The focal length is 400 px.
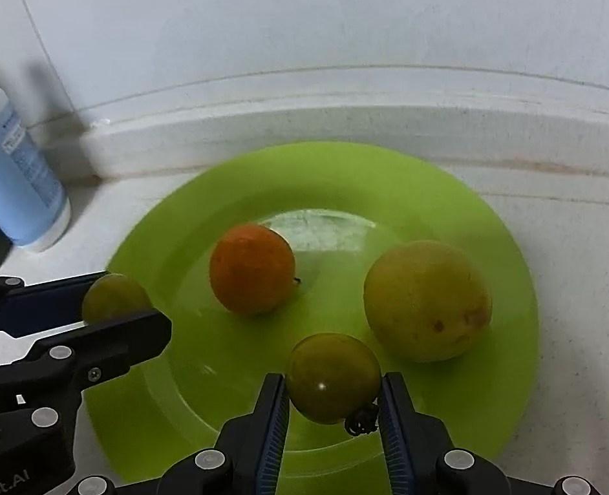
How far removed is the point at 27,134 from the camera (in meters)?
0.226

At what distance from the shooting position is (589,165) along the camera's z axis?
220 mm

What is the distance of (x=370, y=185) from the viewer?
0.223 meters

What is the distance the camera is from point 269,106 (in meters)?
0.241

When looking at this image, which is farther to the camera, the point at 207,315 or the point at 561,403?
the point at 207,315

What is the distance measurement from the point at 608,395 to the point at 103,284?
225 mm

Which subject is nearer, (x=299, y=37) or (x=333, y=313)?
(x=333, y=313)

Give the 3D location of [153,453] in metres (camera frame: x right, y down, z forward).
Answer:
(-0.065, 0.085, 0.143)

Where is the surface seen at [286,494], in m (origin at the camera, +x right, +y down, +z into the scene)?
(-0.008, 0.092, 0.129)

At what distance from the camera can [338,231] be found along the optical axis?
21.5 centimetres

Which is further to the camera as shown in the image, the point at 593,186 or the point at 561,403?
the point at 593,186

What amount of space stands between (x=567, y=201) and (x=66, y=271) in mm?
338

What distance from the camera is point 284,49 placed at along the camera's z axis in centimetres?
22.1

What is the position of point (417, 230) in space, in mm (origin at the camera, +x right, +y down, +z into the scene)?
(59, -9, 202)

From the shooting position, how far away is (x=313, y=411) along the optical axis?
0.106 meters

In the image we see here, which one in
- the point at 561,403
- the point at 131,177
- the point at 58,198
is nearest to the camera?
the point at 561,403

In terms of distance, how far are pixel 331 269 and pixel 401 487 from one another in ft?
0.442

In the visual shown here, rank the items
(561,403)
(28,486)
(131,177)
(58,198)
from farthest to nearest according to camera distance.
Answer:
(131,177)
(58,198)
(561,403)
(28,486)

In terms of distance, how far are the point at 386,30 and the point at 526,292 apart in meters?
0.160

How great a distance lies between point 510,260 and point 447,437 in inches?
4.54

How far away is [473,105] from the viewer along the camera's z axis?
0.702 feet

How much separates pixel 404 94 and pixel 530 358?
0.166m

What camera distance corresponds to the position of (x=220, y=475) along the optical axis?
0.069m
